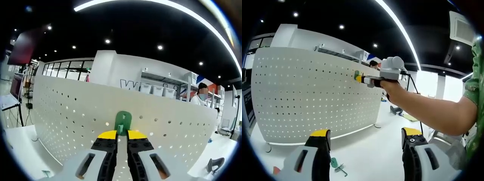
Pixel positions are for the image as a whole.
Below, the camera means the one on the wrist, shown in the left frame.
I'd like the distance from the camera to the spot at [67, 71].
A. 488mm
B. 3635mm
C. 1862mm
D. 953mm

B

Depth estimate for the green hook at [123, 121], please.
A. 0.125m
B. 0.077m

A

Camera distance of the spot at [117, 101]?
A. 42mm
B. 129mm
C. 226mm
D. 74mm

B

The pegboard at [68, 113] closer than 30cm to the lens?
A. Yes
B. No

A

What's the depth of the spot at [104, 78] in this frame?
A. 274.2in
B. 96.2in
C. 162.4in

B

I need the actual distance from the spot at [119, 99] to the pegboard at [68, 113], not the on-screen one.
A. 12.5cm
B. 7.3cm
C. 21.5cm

A

